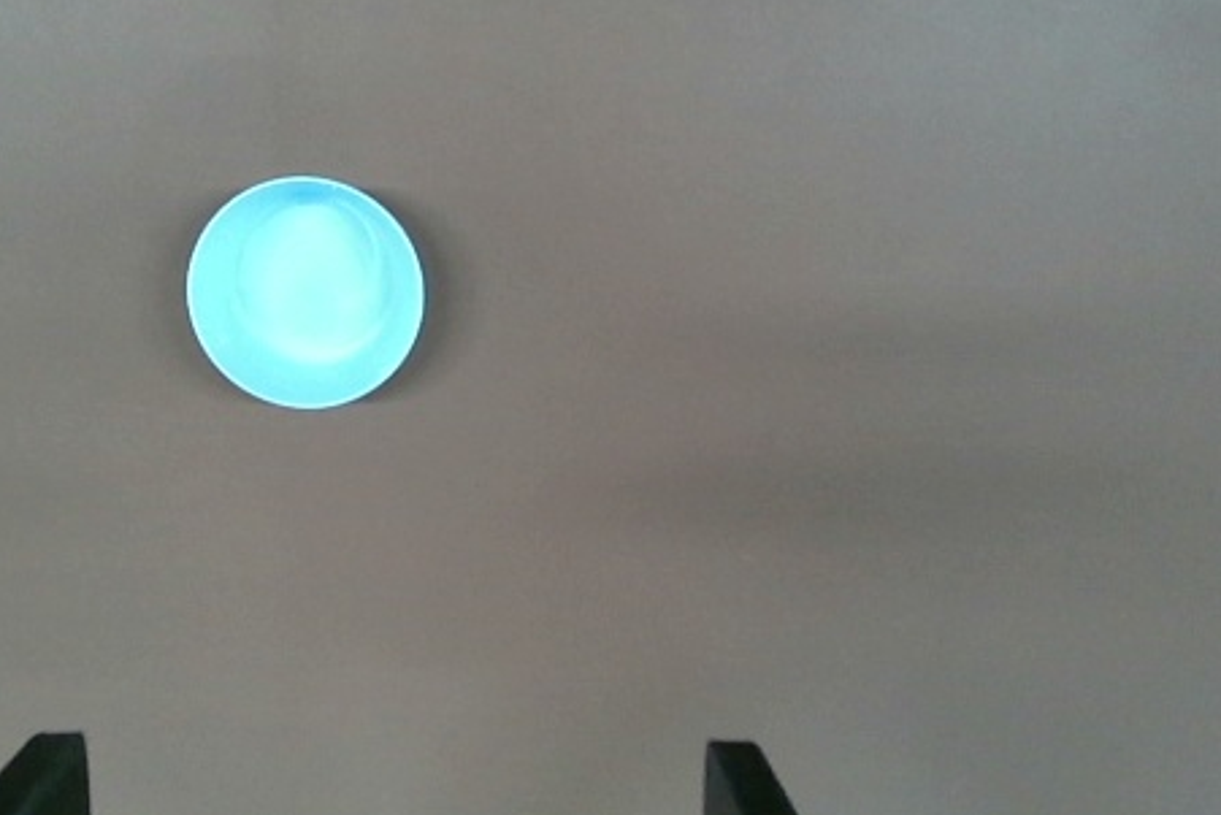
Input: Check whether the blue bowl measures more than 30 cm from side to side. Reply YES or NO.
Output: NO.
